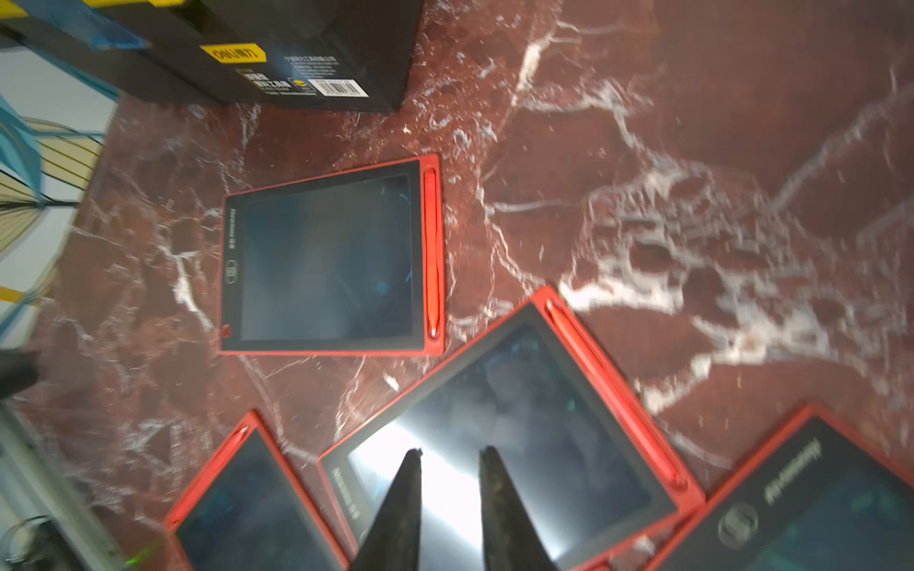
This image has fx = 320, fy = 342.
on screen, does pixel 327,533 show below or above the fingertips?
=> Below
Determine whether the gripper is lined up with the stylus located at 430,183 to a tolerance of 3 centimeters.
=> No
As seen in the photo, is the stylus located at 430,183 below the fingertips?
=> No
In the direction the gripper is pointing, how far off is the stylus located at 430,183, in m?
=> Approx. 0.191 meters
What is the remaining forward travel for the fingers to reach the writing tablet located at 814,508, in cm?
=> Approx. 3.8 centimeters
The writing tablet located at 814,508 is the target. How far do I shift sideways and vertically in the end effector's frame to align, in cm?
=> 18.8 centimeters right, 8.4 centimeters down
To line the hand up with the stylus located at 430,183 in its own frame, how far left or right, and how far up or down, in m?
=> 0.017 meters left, 0.040 meters up
